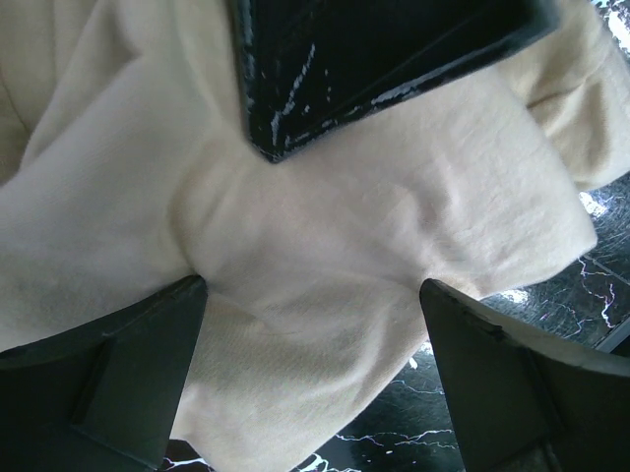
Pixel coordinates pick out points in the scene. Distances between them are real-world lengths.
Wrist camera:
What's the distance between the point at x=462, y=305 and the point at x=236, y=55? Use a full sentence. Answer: The Euclidean distance from the point at x=462, y=305 to the point at x=236, y=55 measures 0.097 meters.
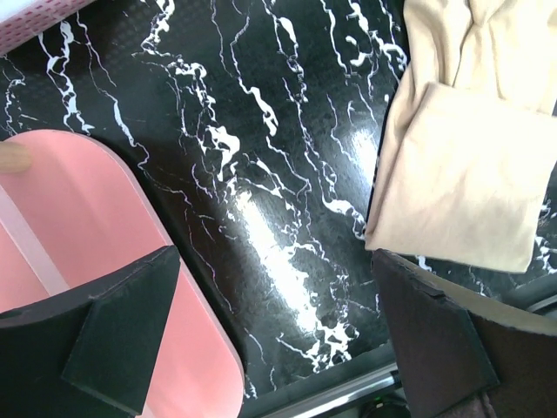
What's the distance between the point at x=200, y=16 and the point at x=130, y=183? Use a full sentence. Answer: The Euclidean distance from the point at x=200, y=16 to the point at x=130, y=183 measures 0.181 meters.
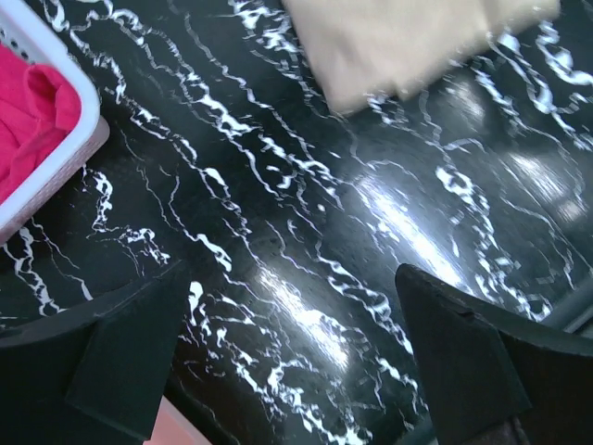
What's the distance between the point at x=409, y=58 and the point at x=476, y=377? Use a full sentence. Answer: The Euclidean distance from the point at x=409, y=58 to the point at x=476, y=377 measures 0.339 meters.
